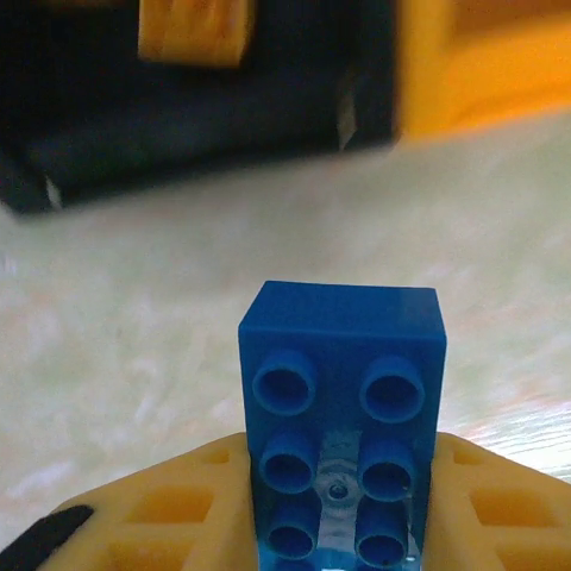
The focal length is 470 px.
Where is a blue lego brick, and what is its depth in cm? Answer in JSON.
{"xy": [343, 362], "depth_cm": 7.6}
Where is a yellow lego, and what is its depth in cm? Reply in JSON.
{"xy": [198, 32], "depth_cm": 14.3}
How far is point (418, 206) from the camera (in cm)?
17.5
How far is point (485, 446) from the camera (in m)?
0.189
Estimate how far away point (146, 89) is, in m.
0.164
